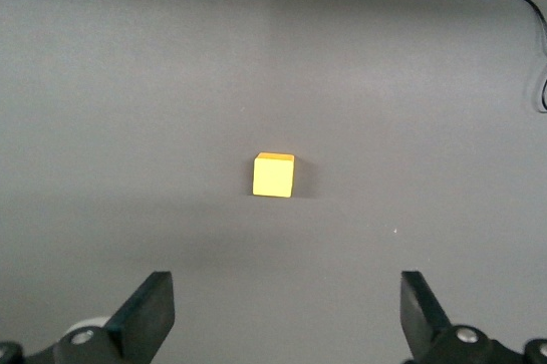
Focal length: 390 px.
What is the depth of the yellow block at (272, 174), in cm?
52.3
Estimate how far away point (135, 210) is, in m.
0.576
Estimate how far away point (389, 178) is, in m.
0.569
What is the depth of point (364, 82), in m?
0.552
